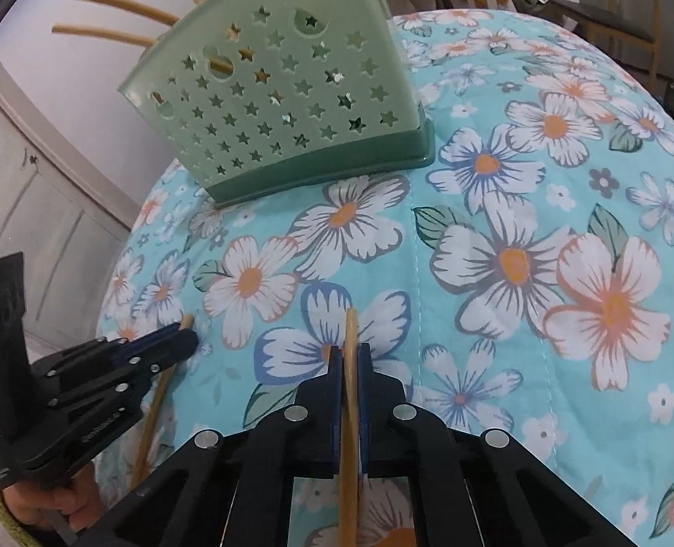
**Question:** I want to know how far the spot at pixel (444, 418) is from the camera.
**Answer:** 0.091 m

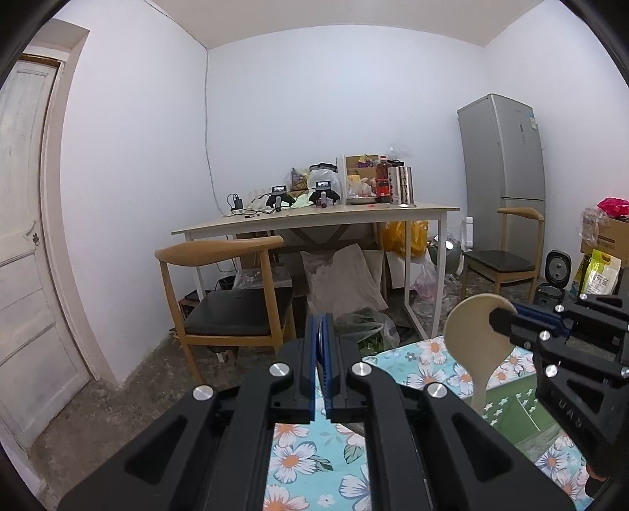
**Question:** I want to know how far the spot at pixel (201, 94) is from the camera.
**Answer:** 1.830 m

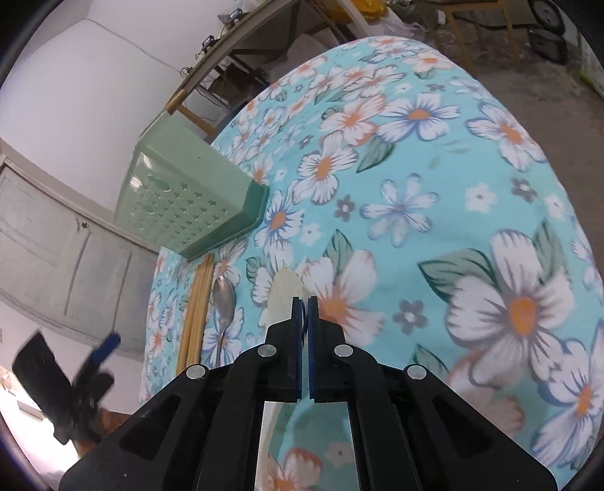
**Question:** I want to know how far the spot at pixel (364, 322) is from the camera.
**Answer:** 0.119 m

